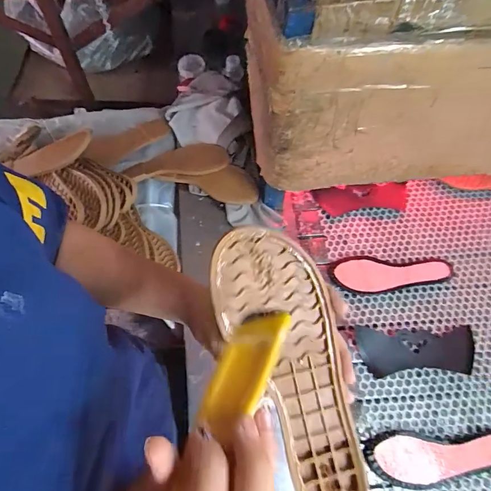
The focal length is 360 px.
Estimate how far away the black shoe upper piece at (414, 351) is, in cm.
65.5
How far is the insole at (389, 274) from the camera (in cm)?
71.6
